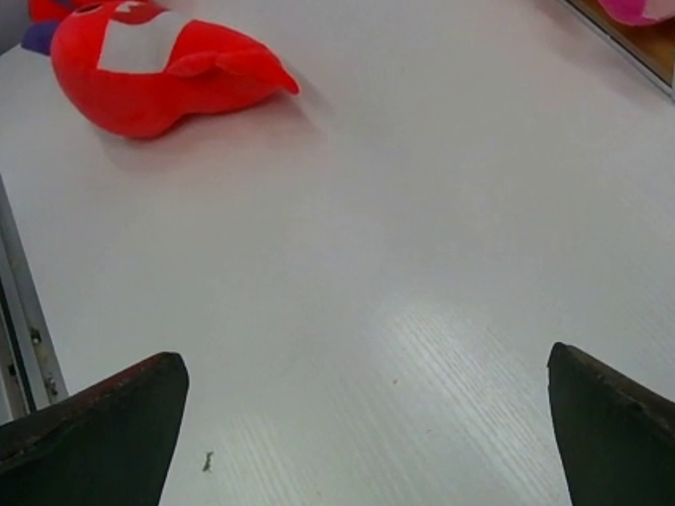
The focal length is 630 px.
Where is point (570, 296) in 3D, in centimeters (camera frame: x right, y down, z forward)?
(13.4, 2.5, 35.3)

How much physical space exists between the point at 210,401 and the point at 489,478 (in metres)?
0.181

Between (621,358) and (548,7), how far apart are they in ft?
0.959

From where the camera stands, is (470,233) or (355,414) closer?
(355,414)

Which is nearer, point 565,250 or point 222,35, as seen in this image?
point 565,250

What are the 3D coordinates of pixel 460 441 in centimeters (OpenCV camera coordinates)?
(6.7, 10.2, 33.3)

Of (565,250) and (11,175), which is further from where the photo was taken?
(11,175)

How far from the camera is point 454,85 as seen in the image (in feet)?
1.547

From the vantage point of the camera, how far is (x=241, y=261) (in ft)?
1.487

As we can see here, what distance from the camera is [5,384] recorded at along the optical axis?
1.544ft

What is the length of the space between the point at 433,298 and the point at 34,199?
38.3 cm

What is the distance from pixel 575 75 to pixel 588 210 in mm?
116

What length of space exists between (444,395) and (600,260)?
121mm

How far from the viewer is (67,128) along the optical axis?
612mm

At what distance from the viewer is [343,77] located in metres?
0.518

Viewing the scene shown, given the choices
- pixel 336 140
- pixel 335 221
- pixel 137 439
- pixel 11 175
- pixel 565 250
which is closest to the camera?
pixel 137 439

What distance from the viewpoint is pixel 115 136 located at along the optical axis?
581mm

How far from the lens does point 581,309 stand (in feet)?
1.137

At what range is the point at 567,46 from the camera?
17.82 inches

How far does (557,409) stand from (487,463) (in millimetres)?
203

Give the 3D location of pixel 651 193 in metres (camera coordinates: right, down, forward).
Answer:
(0.191, -0.036, 0.369)

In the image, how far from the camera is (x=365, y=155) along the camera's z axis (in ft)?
1.528

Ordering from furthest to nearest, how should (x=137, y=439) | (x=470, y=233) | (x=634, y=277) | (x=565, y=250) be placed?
(x=470, y=233) > (x=565, y=250) > (x=634, y=277) > (x=137, y=439)
